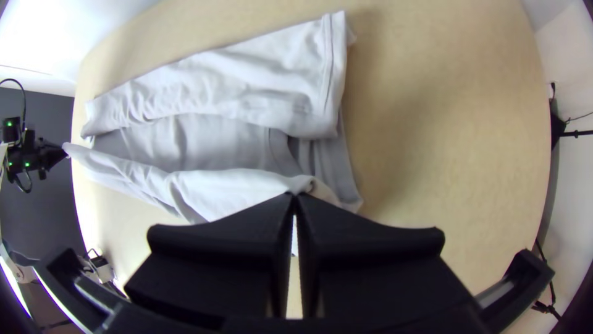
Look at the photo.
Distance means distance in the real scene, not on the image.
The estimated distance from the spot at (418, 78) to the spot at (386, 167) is 9.8 centimetres.
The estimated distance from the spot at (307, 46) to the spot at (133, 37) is 39.9 centimetres.
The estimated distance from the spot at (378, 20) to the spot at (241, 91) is 16.9 centimetres.
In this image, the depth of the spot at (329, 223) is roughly 5.9 centimetres.
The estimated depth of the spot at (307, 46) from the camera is 18.3 centimetres.
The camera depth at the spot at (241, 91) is 20.7 centimetres.
